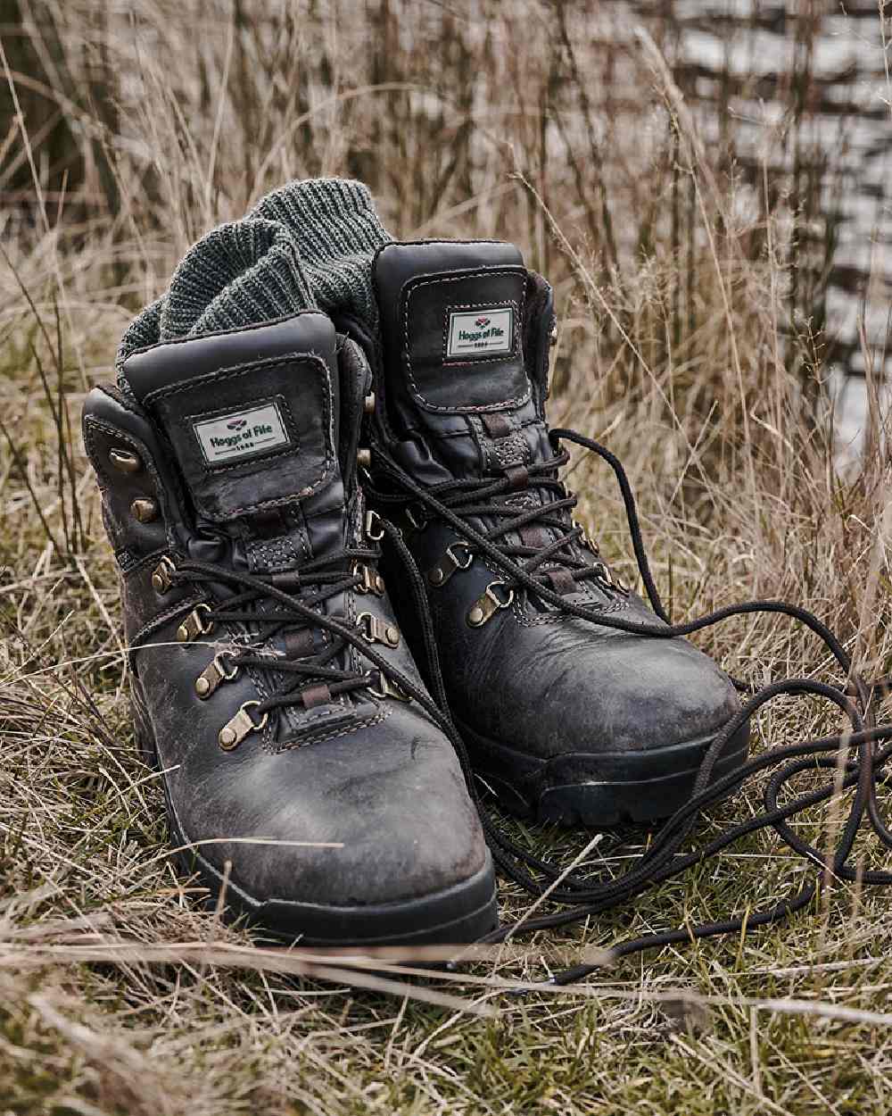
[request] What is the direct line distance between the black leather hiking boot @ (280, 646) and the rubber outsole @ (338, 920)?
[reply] Around 12.5 cm.
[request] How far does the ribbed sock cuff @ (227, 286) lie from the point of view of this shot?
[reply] That's 81.4 cm.
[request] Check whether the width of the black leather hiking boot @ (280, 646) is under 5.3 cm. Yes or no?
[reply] No.
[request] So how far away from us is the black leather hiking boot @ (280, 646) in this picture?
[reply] Roughly 76.7 cm.
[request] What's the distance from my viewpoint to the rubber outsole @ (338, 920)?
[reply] Somewhere near 68.8 cm.
